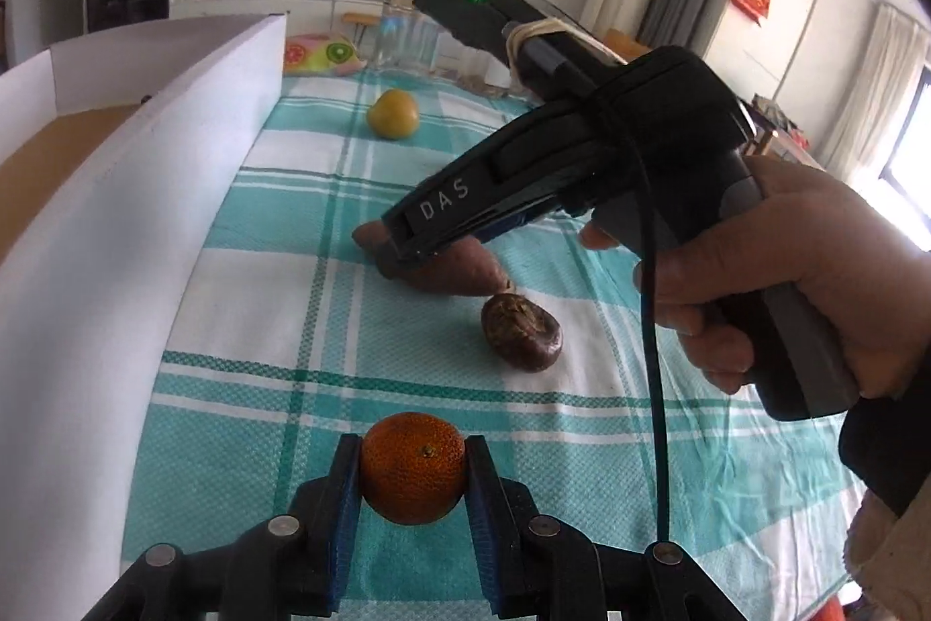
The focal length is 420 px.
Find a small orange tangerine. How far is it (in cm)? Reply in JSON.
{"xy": [413, 475], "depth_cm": 10.3}
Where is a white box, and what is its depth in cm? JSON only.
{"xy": [100, 272], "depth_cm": 10.5}
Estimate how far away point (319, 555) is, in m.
0.071
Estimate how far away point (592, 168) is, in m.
0.110
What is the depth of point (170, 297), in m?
0.177
